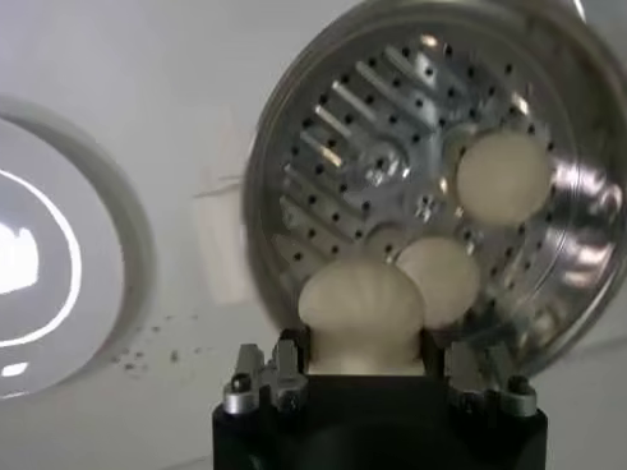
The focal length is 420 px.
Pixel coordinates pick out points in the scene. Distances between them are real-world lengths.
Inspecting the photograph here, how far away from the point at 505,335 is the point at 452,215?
0.111 metres

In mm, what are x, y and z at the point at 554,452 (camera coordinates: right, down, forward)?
(361, 326, 600)

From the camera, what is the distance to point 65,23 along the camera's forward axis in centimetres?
43.6

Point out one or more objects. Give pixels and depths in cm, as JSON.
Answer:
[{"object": "perforated tray", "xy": [416, 192], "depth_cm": 35.5}, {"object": "bun", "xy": [360, 310], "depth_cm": 22.7}]

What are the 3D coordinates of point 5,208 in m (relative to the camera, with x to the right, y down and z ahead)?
(-0.323, -0.027, 0.469)

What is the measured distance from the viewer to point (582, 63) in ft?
0.957

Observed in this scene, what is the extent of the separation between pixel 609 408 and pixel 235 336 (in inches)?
21.70

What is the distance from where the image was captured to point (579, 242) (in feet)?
1.153

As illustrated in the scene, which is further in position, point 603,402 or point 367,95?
point 603,402

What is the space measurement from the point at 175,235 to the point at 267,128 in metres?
0.258

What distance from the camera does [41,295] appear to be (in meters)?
0.494

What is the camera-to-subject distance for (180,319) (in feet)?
1.711

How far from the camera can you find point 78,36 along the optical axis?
1.443 feet

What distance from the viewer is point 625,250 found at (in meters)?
0.309

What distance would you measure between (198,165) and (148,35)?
5.40 inches

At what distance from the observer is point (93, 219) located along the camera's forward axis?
1.524 ft

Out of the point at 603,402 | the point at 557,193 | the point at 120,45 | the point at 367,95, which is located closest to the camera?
the point at 367,95

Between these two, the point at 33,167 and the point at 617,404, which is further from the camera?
the point at 617,404
